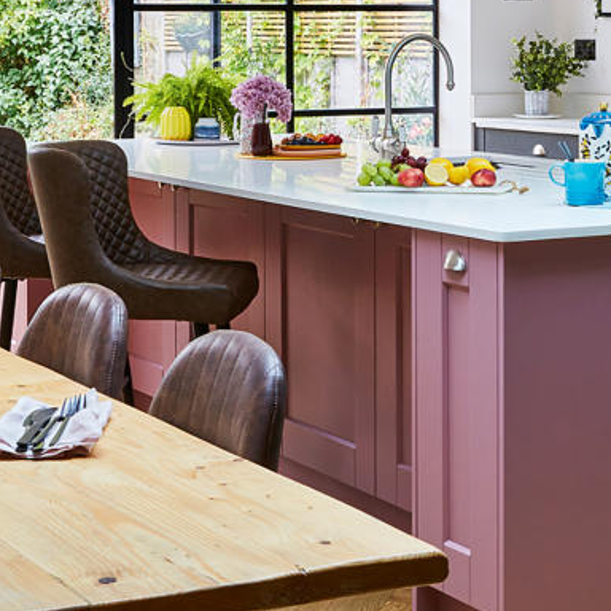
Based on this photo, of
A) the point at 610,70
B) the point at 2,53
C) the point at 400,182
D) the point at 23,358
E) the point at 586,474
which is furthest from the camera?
the point at 2,53

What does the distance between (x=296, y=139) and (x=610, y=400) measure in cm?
235

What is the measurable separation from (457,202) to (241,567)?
2.37 meters

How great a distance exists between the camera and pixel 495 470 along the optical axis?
3346 mm

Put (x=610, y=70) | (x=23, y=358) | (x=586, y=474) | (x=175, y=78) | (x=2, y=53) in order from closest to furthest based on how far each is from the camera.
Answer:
(x=23, y=358), (x=586, y=474), (x=175, y=78), (x=610, y=70), (x=2, y=53)

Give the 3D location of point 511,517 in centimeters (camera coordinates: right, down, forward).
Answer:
(40, 42, 333)

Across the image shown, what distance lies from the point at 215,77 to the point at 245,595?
4627 mm

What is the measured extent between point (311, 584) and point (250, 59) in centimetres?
650

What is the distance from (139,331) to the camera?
562cm

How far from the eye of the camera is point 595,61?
8.15 m

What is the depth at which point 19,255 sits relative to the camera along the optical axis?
17.3 ft

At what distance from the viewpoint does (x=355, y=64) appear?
8240 mm

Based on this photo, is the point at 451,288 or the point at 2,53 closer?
the point at 451,288

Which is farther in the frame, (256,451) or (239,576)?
(256,451)

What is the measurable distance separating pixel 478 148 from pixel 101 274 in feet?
12.9

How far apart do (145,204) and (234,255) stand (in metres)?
0.66

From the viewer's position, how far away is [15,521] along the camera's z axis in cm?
182

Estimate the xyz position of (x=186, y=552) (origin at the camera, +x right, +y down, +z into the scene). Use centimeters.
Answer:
(-12, 25, 170)

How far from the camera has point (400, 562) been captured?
1665mm

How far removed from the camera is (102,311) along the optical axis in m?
2.78

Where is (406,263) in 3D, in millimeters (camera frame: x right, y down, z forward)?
(234, -98, 3943)

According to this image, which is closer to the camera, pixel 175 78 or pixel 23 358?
pixel 23 358

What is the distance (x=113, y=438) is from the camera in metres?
2.20
